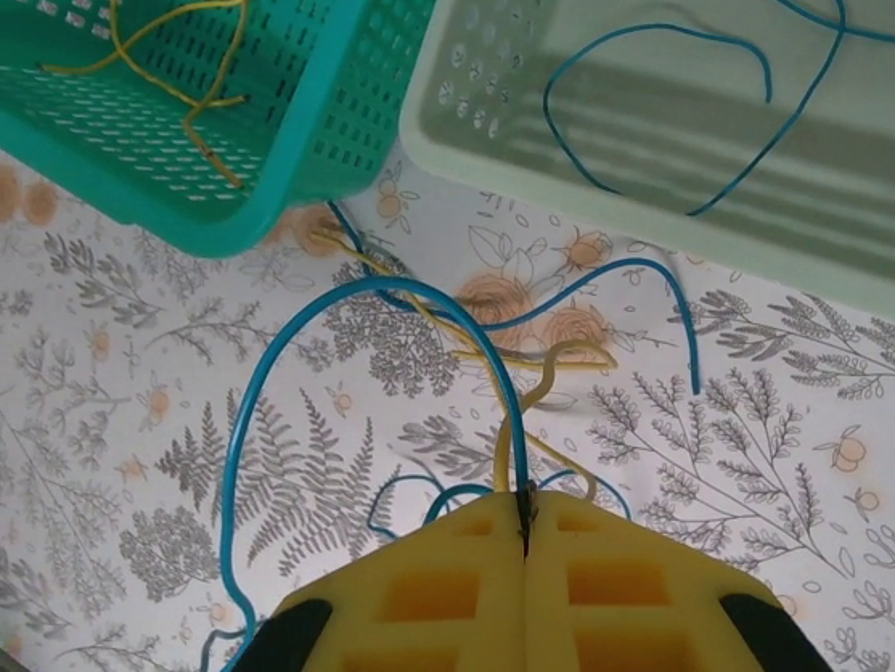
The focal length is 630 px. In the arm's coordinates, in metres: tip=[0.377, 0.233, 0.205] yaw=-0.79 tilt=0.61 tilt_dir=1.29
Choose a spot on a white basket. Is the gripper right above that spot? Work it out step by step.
White basket: at (887, 206)
Where the gripper would land: (660, 402)
Error right in the picture ≈ 0.091 m
Error up in the picture ≈ 0.077 m
Picture right, in the arm's axes = (cos(yaw), sin(yaw)) = (cos(-0.79), sin(-0.79)) = (0.704, -0.710)
Picture up, in the arm's axes = (-sin(yaw), cos(yaw)) = (0.710, 0.704)
Move = error right · picture right + error up · picture up = 0.091 · (0.704, -0.710) + 0.077 · (0.710, 0.704) = (0.119, -0.010) m
Target = tip + move = (0.377, 0.233) + (0.119, -0.010) = (0.496, 0.223) m
Distance to move = √(0.119² + (-0.010)²) = 0.119 m
Lined up (within 0.02 m)? 0.119 ≥ 0.02, so no
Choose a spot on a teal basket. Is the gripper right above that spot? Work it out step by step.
Teal basket: at (335, 32)
Where the gripper would land: (660, 402)
Error right in the picture ≈ -0.088 m
Error up in the picture ≈ 0.130 m
Picture right, in the arm's axes = (cos(yaw), sin(yaw)) = (cos(-0.79), sin(-0.79)) = (0.704, -0.710)
Picture up, in the arm's axes = (-sin(yaw), cos(yaw)) = (0.710, 0.704)
Move = error right · picture right + error up · picture up = -0.088 · (0.704, -0.710) + 0.130 · (0.710, 0.704) = (0.030, 0.154) m
Target = tip + move = (0.377, 0.233) + (0.030, 0.154) = (0.407, 0.387) m
Distance to move = √(0.030² + 0.154²) = 0.157 m
Lined up (within 0.02 m)? 0.157 ≥ 0.02, so no
